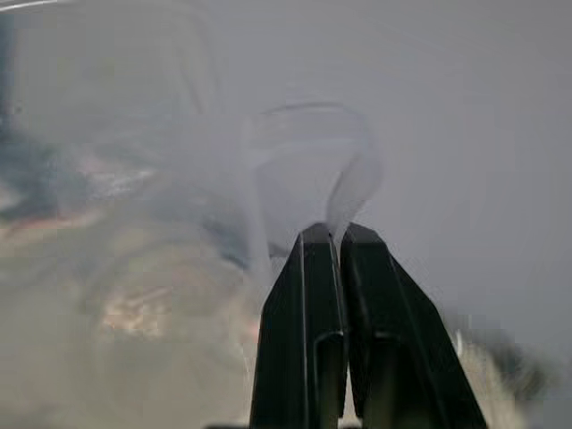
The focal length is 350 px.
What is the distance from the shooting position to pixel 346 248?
0.257ft

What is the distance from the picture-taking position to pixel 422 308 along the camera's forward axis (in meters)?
0.066

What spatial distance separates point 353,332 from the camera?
0.224 ft

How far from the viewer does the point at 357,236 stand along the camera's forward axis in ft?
0.265

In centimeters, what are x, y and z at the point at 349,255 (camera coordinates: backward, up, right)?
(-7.5, -0.9, 1.4)

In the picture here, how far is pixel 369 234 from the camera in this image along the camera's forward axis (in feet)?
0.273

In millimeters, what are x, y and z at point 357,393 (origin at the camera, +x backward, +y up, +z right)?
(-72, -37, 16)

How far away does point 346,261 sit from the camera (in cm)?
7.6

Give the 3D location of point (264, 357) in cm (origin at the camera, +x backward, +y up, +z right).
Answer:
(-6.1, -2.4, -0.3)

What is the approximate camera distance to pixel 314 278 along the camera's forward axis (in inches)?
2.74

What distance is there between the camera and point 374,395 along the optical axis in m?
0.065

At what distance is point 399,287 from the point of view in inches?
2.71
